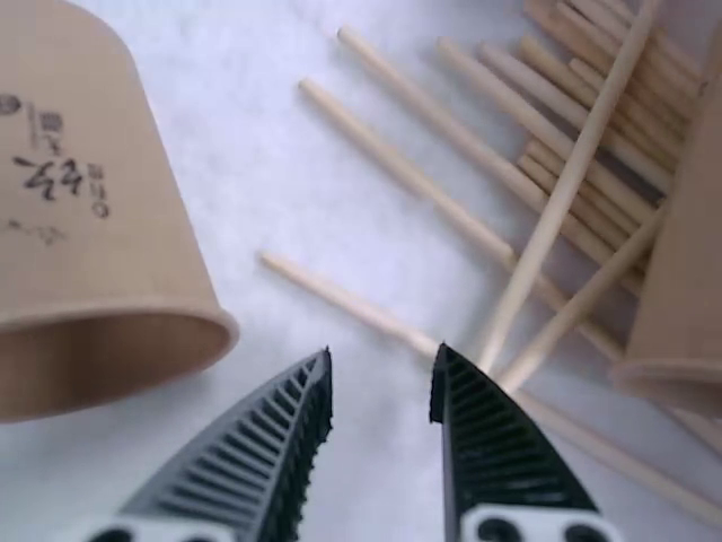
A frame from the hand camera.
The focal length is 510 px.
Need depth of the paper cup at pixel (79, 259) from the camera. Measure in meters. 0.084 m.
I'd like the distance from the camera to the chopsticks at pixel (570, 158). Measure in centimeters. 14.5 cm.
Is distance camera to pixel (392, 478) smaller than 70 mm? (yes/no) No.
